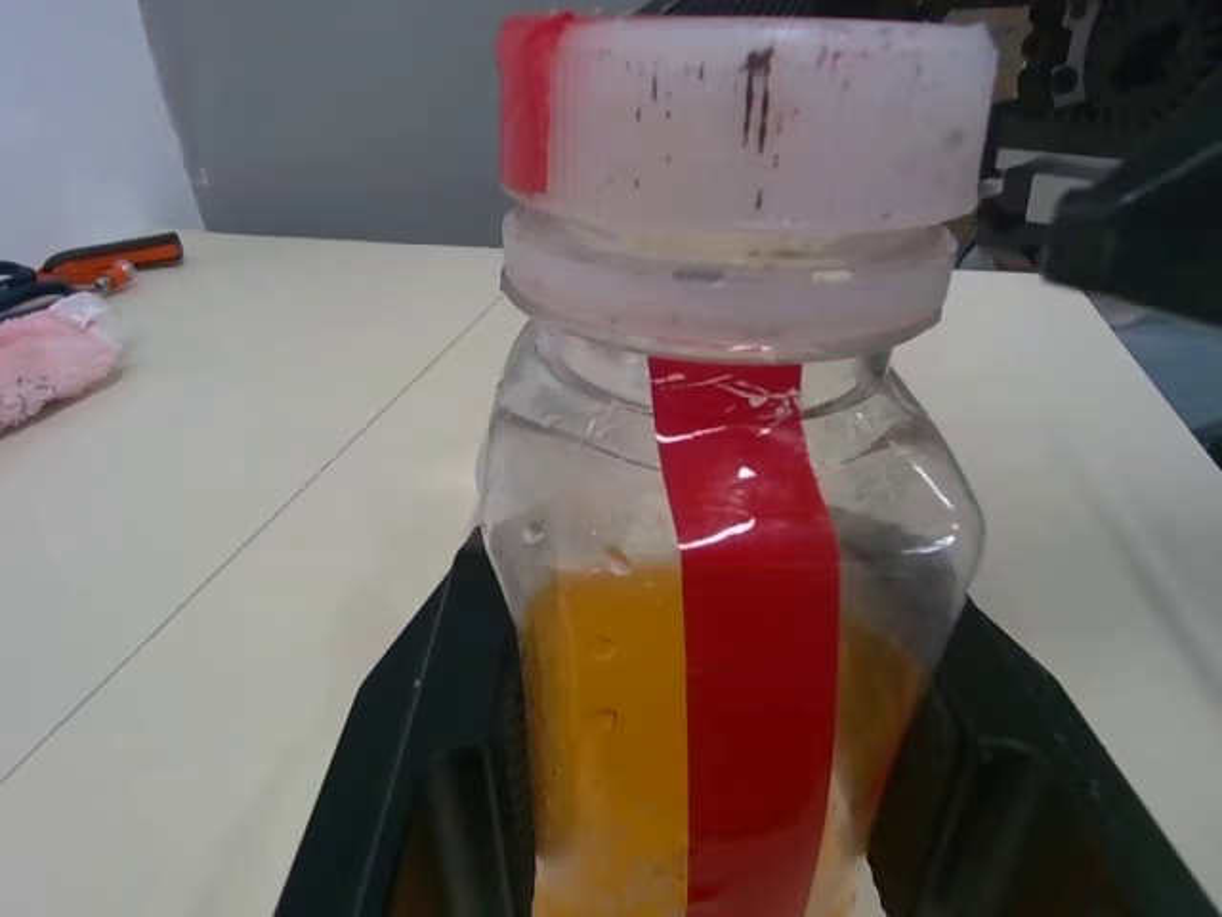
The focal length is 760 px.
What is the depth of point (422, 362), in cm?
44.4
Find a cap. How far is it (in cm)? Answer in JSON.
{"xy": [652, 123], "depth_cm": 5.7}
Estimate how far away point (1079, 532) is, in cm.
30.1
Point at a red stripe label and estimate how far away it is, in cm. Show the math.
Position in the image: (753, 524)
Endpoints: (686, 640), (836, 630)
Apparent size = √((836 − 686)² + (640 − 630)²) = 150 px
True size ≈ 1.2 cm
Distance from the camera = focal length × true size / apparent size = 760 × 1.2 / 150 = 6.1 cm
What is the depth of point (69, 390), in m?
0.397
